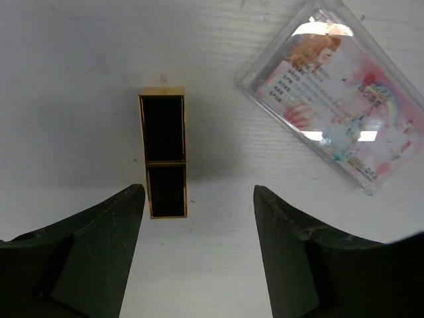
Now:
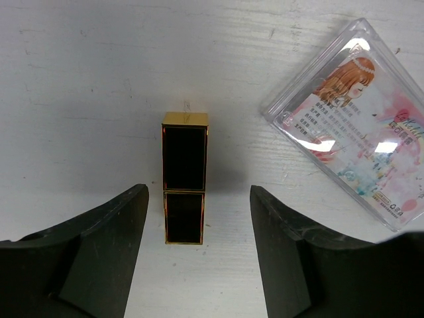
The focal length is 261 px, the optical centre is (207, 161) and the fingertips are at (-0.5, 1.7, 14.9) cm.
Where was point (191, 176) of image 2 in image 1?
[171, 147]
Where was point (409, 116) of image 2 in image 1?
[376, 80]
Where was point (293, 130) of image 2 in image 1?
[268, 98]
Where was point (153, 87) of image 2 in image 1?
[129, 62]
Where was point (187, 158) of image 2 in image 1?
[166, 130]
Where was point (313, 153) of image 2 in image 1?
[288, 120]
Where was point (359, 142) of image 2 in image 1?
[331, 107]
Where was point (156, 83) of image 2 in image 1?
[131, 58]
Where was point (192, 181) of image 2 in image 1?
[172, 152]
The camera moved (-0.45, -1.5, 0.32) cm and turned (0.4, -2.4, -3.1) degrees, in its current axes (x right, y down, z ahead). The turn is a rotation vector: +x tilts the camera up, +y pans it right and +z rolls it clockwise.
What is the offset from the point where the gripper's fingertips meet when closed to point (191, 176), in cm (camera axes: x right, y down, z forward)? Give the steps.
In image 1: (171, 147)
Lens distortion: small
Without the rotation = (171, 147) rotated by (-0.4, 2.4, 3.1) degrees = (183, 147)
Parallax in y = 147 - 176 = -29 px
Pixels from centre = 147 - 161 = -14 px
Depth = (focal length * move down - pixels from centre * move ahead) / parallax = (261 * (-1.5) - (-14) * 0.32) / (-29) = (-391.5 - (-4.48)) / (-29) = -387.02 / (-29) = 13.3 cm
Right of the camera = (x - centre x) * depth / focal length = (191 - 207) * 13.3 / 261 = -0.8 cm
Down from the camera = (y - centre y) * depth / focal length = (176 - 161) * 13.3 / 261 = 0.8 cm
From the fingertips = (right, down, depth) - fingertips = (-0.8, 0.8, 13.3) - (-0.5, 1.7, 14.9) = (-0.3, -0.9, -1.6) cm
Between the fingers? maybe
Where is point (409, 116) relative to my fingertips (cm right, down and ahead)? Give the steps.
In image 1: (376, 80)
Lens distortion: small
Without the rotation = (376, 80) rotated by (-0.4, 2.4, 3.1) degrees = (396, 89)
Parallax in y = 89 - 116 = -27 px
Pixels from centre = 89 - 161 = -72 px
Depth = (focal length * move down - pixels from centre * move ahead) / parallax = (261 * (-1.5) - (-72) * 0.32) / (-27) = (-391.5 - (-23.04)) / (-27) = -368.46 / (-27) = 13.6 cm
Right of the camera: about 10.7 cm
Down from the camera: about -2.4 cm
From the fingertips = (right, down, depth) - fingertips = (10.7, -2.4, 13.6) - (-0.5, 1.7, 14.9) = (11.2, -4.1, -1.3) cm
Between the fingers? no
